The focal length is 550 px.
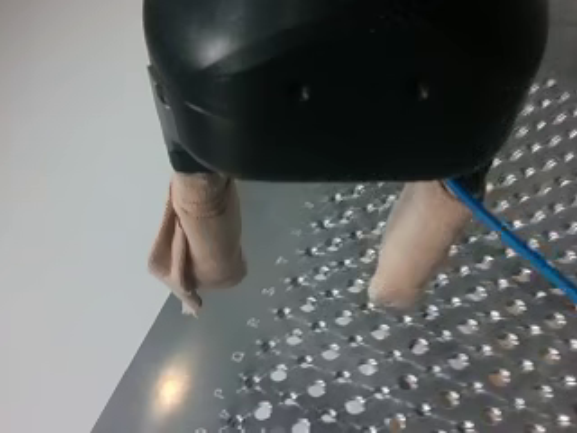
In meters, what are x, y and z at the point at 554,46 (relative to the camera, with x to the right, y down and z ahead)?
(0.187, -0.120, 0.393)

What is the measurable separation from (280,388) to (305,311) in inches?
1.70

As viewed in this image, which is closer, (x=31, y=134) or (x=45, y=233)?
(x=45, y=233)

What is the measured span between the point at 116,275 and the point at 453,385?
0.188 meters

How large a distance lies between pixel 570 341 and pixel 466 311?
52 millimetres

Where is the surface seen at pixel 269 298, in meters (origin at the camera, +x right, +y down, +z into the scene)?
(-0.010, 0.045, 0.295)

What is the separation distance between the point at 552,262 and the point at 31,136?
0.331m

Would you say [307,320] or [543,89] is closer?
[307,320]

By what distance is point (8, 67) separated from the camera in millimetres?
401

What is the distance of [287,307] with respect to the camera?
0.958 ft

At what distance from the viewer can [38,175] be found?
347 mm

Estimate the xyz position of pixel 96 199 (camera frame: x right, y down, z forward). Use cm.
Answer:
(-11.8, -1.0, 33.6)

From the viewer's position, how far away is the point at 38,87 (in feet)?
1.279

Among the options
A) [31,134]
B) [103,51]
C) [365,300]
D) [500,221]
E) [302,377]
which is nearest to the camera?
[302,377]

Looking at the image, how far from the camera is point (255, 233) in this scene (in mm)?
318

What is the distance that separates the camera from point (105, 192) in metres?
0.338

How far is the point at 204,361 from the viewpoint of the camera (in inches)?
10.91

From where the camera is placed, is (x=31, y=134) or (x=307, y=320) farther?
(x=31, y=134)

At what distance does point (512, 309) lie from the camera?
0.287m

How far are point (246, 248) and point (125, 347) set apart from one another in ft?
0.276

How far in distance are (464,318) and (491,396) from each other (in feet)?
0.133

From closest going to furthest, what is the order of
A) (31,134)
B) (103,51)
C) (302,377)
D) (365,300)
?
(302,377) → (365,300) → (31,134) → (103,51)

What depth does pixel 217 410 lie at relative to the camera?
0.864ft
